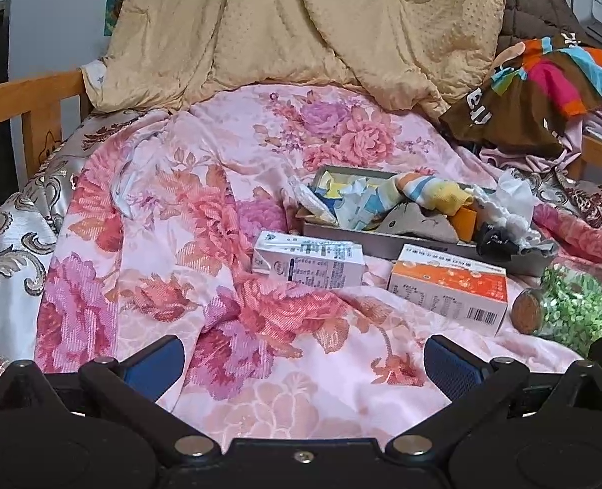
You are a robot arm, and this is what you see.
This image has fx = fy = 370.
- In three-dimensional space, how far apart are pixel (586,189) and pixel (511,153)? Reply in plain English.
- Straight line: 20.4 cm.
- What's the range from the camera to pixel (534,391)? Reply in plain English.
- 8.1 cm, roughly.
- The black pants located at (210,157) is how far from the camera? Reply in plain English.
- I don't see the black pants anywhere in the frame.
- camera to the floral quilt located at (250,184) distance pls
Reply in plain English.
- 57.3 cm, roughly.
